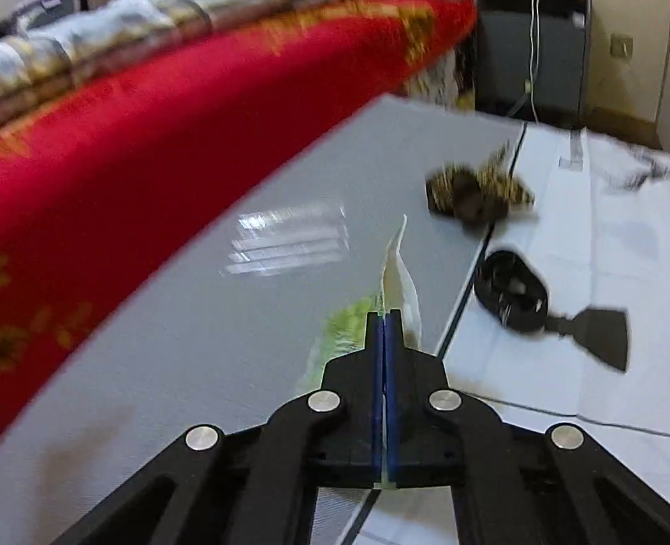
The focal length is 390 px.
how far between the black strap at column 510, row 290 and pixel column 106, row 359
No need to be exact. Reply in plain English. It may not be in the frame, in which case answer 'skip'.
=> Measured in 3D, the distance from the black strap at column 510, row 290 to pixel column 106, row 359 is 29cm.
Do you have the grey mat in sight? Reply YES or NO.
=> YES
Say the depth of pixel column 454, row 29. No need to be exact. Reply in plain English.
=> The camera sees pixel column 454, row 29 at a depth of 80cm.
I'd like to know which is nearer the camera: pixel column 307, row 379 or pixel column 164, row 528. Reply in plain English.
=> Out of pixel column 307, row 379 and pixel column 164, row 528, closest to the camera is pixel column 164, row 528.
